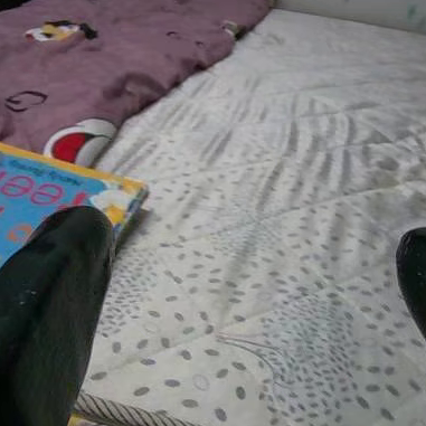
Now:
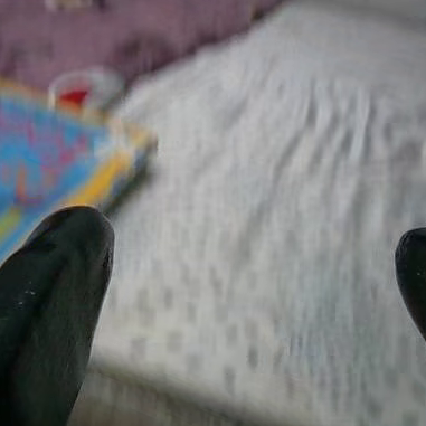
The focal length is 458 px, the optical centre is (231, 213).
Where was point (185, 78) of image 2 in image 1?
[171, 115]
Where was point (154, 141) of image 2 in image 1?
[145, 189]
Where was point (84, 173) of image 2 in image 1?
hidden
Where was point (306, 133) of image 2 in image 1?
[288, 163]
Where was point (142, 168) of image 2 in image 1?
[135, 215]
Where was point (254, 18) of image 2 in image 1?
[236, 39]
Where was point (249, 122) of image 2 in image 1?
[234, 156]
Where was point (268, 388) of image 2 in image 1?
[254, 424]
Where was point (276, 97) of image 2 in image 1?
[259, 127]
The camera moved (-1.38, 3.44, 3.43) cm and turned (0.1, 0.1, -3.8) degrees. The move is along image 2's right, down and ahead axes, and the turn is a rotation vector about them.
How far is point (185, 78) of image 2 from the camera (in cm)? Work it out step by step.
Same point in image 1: (171, 115)
Lens distortion: small
Without the rotation = (171, 115) rotated by (-0.1, -0.1, 3.8) degrees = (177, 112)
Parallax in y = 112 - 78 = 34 px
Pixels from centre = 112 - 213 = -101 px
Depth = (focal length * move down - pixels from centre * move ahead) / parallax = (458 * 3.44 - (-101) * 3.43) / 34 = (1575.52 - (-346.43)) / 34 = 1921.95 / 34 = 56.5 cm
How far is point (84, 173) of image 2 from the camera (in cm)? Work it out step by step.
Same point in image 1: hidden, so can't triangulate
Depth by eye ~ 31.2 cm
